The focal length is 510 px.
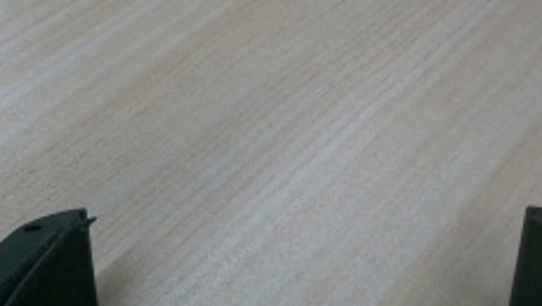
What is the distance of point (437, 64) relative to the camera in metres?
0.139

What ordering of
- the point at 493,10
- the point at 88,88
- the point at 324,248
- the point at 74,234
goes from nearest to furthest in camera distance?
the point at 74,234 < the point at 324,248 < the point at 88,88 < the point at 493,10

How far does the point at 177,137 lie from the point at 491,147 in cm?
7.6

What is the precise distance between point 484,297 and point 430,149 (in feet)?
0.122

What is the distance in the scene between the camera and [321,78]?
135 mm

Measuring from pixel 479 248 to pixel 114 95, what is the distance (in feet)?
0.309

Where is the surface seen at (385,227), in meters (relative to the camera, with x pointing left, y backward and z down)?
(-0.025, -0.111, 0.016)

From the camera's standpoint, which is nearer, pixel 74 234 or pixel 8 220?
pixel 74 234

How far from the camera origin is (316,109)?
0.129m

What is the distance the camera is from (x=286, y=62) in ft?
0.453

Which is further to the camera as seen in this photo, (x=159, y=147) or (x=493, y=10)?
(x=493, y=10)

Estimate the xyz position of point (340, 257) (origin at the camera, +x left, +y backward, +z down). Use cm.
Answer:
(-1.5, -10.7, 2.2)

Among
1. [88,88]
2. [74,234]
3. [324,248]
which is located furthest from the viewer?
[88,88]

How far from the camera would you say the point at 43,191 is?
0.374ft

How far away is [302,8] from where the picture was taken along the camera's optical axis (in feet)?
0.491

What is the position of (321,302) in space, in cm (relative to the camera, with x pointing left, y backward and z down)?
(-1.0, -10.2, 3.0)

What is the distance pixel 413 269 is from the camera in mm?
106

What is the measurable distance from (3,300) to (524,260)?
8.1cm

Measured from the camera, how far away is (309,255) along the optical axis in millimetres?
107

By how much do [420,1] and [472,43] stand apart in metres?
0.021

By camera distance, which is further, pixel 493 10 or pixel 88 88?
pixel 493 10

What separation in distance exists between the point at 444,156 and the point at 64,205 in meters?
0.088

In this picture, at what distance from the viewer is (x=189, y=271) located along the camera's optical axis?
0.342 ft
